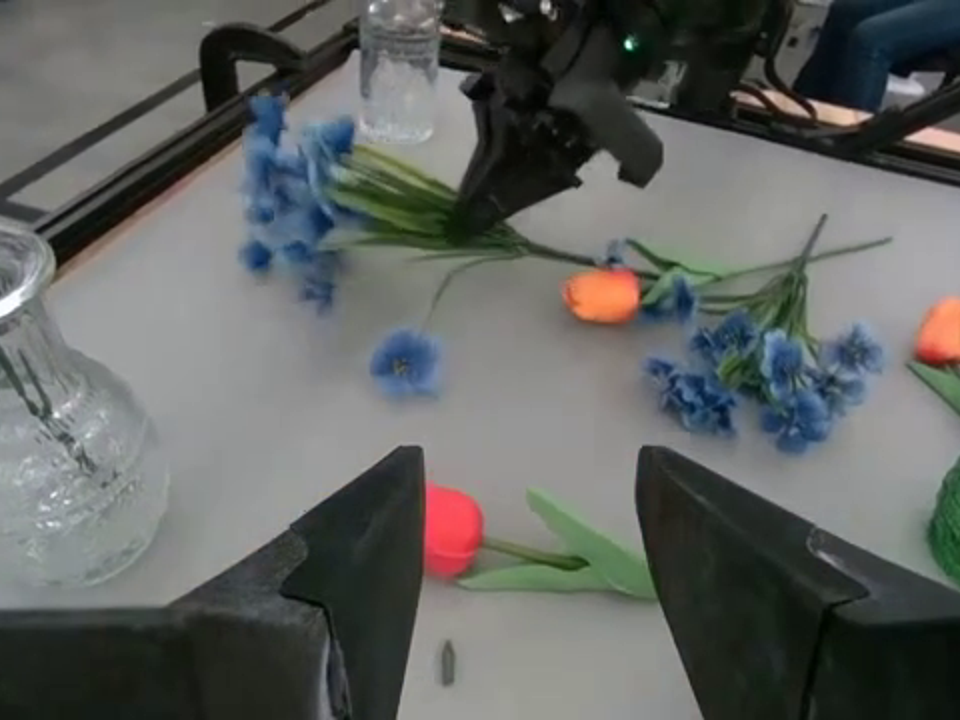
Q: To line the hand up with the red tulip near (455, 517), how far left or right, and how far up or down? (in millimetres) Roughly is fine.
A: Left: 18 mm, down: 93 mm
Q: The green leaf near (619, 563): lateral and vertical shift needed to align the TCP? (in millimetres) Roughly is fine.
A: Right: 50 mm, down: 114 mm
Q: Depth of the red tulip near (455, 517) from the viewer? (in millimetres) Roughly is fine.
A: 265 mm
Q: After a 200 mm push forward along its pointing axis, is the end effector still shy of the green leaf near (619, 563)? Reply YES or NO.
A: NO
Q: Give the lateral move that would center the gripper on the orange tulip near (601, 291). (in millimetres) Roughly is fine.
A: Right: 65 mm
Q: How far should the end effector advance along its axis to be level with the orange tulip near (601, 291)? (in millimetres) Roughly is fine.
A: 281 mm
